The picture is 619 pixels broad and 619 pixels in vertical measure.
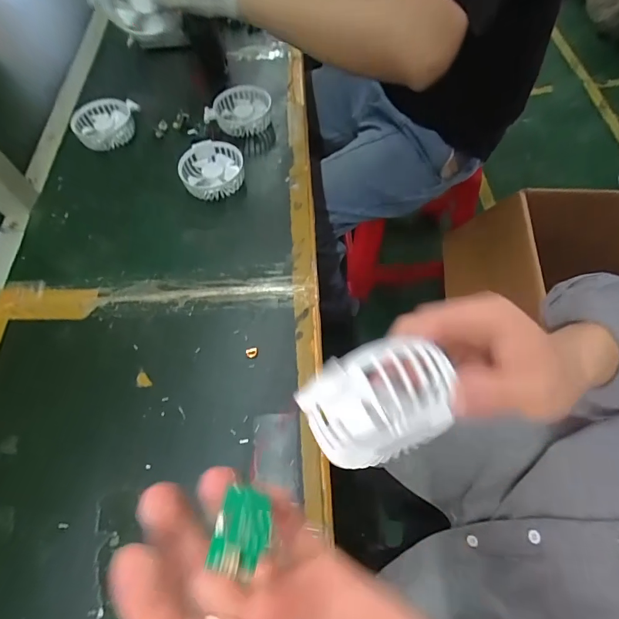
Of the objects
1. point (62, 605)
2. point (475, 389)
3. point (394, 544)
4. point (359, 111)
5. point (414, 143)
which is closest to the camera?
point (475, 389)

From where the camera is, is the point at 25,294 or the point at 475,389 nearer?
the point at 475,389

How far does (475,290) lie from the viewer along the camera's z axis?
101.8 cm

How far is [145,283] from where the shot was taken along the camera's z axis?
47.4 cm

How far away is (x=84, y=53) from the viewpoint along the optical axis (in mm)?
575

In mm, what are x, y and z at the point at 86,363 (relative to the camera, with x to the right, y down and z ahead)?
(-250, 60, 427)

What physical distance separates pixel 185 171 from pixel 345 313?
695 mm

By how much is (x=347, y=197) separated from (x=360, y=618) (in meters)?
0.72

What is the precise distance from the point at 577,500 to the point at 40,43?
125.3cm

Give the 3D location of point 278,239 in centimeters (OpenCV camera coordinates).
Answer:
(-4.5, -10.2, 55.6)

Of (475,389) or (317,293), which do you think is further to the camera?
(317,293)

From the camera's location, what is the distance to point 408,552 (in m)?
0.44

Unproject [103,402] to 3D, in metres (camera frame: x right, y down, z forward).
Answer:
(-0.221, 0.100, 0.409)

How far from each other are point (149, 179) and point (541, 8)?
2.202 feet

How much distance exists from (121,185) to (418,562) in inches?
24.55

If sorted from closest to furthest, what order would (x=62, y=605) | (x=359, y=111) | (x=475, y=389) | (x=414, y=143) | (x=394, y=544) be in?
1. (x=475, y=389)
2. (x=62, y=605)
3. (x=394, y=544)
4. (x=414, y=143)
5. (x=359, y=111)

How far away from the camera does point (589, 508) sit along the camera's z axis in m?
0.34

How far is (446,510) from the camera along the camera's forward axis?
17.59 inches

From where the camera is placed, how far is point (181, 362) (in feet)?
1.40

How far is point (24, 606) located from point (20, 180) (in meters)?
0.50

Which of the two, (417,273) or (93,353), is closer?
(93,353)

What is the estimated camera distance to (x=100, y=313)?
462 millimetres

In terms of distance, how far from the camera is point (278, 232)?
0.56m
